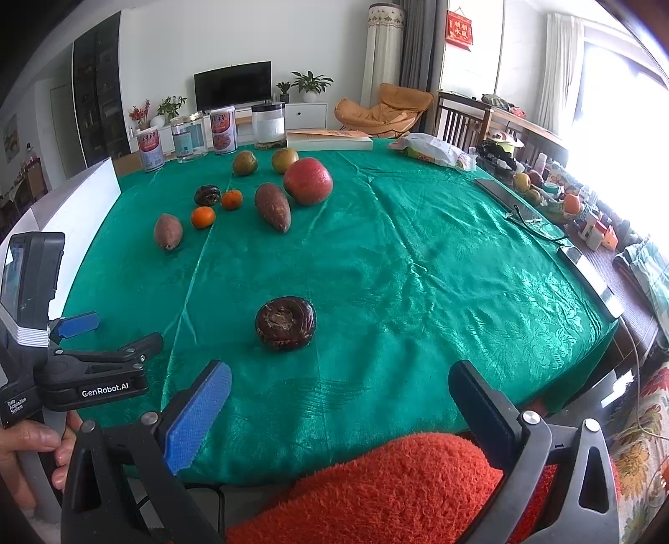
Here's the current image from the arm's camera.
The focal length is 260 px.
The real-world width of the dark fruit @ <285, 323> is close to 45 mm.
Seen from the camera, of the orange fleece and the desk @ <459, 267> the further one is the desk.
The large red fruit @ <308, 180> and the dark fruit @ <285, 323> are 204 mm apart.
